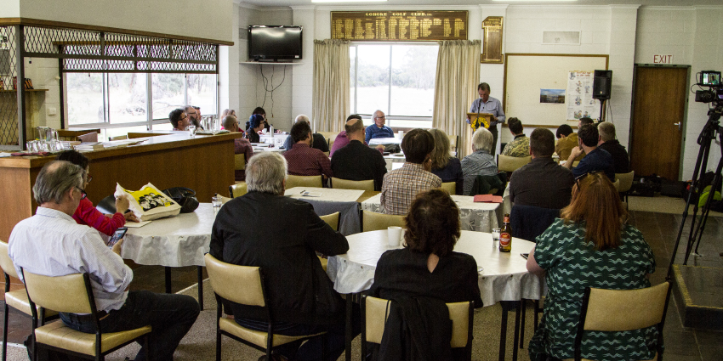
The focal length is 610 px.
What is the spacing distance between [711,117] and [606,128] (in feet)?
4.58

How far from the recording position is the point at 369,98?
1161 centimetres

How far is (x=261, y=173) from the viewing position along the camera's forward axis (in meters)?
2.88

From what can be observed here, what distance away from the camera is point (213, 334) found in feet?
12.9

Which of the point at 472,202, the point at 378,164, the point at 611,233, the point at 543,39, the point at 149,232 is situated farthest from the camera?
the point at 543,39

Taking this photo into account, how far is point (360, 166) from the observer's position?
17.9ft

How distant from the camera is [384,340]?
230 cm

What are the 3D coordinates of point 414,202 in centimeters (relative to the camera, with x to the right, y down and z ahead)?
(22, 9, 248)

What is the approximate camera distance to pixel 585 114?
10492 mm

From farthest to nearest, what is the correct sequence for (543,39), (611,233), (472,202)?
(543,39) → (472,202) → (611,233)

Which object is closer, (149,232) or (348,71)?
(149,232)

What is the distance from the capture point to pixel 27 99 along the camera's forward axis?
723 centimetres

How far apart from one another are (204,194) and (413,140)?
10.2ft

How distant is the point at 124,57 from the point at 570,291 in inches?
178

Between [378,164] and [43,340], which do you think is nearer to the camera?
[43,340]

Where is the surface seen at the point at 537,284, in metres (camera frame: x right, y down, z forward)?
(0.84, 0.50, 2.91)

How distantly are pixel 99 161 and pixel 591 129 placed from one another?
4237mm

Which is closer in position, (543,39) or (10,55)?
(10,55)

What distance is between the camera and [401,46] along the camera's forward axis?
11.3 m

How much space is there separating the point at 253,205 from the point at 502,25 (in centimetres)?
864

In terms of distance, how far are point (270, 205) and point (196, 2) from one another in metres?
4.40

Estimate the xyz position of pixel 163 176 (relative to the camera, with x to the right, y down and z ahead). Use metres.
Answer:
(-1.83, -0.04, 5.61)

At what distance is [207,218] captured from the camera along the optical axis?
13.0ft
